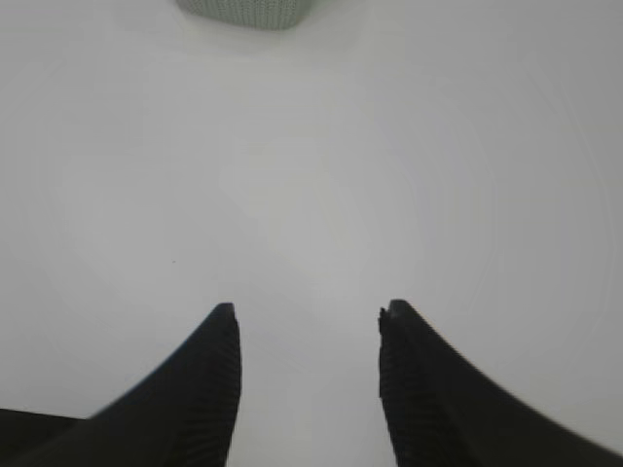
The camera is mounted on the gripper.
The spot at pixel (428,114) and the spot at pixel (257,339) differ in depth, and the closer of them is the spot at pixel (257,339).
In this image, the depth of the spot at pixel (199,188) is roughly 16 in.
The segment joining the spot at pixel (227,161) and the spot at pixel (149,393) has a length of 13 in.
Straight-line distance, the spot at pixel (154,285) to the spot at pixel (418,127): 10 in.
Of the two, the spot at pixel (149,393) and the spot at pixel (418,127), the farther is the spot at pixel (418,127).
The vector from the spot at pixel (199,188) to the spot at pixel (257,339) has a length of 5 in.
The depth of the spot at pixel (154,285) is 15 in.
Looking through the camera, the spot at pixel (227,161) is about 16 in away.
